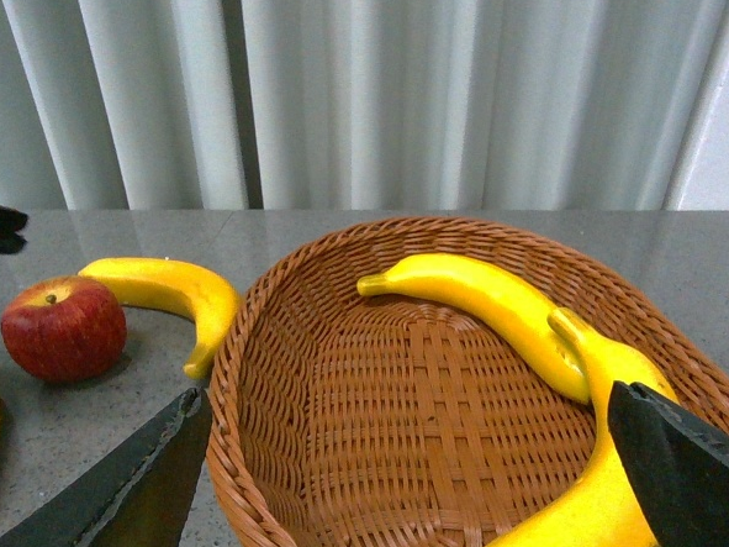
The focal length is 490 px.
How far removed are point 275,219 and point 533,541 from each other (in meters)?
0.493

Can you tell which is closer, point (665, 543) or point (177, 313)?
point (665, 543)

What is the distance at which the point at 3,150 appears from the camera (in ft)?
2.031

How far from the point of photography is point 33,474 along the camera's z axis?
27.1cm

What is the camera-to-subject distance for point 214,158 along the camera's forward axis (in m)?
0.620

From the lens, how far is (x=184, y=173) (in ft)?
2.186

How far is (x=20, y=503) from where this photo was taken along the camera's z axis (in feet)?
0.837

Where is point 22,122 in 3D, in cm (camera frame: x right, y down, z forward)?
(-43.6, -19.2, 61.6)

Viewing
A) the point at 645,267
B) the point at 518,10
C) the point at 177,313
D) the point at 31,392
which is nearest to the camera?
the point at 31,392

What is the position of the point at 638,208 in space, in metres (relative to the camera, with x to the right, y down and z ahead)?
(0.365, -0.087, 0.661)

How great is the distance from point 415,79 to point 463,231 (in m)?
0.276

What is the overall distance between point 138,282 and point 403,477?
0.898 feet

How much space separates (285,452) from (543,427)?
0.501 feet

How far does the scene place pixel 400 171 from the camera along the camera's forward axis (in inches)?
25.87

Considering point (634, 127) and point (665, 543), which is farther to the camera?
point (634, 127)

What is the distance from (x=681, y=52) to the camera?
1.865ft

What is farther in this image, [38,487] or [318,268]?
[318,268]

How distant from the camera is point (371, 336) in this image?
0.369 m

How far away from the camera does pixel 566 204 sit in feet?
2.151

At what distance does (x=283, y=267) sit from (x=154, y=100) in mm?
384

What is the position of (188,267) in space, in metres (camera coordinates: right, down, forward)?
(-0.148, -0.005, 0.409)

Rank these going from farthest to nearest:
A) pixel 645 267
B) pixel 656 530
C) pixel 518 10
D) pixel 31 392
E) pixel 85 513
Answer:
pixel 518 10 → pixel 645 267 → pixel 31 392 → pixel 656 530 → pixel 85 513

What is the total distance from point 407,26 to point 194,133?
0.292 metres
